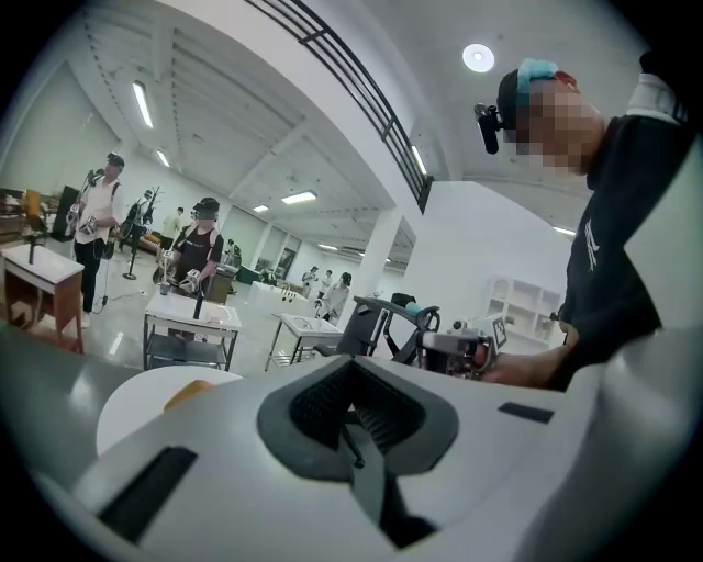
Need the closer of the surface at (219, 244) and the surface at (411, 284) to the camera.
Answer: The nearer one is the surface at (219, 244).
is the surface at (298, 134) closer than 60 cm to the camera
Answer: No.
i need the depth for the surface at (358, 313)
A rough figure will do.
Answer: Maybe 153 cm.
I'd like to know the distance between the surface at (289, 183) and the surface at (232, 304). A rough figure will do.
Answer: 293 cm
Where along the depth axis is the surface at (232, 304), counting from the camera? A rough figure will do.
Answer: Maybe 327 cm.
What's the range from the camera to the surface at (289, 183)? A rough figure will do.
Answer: 298 cm from the camera.
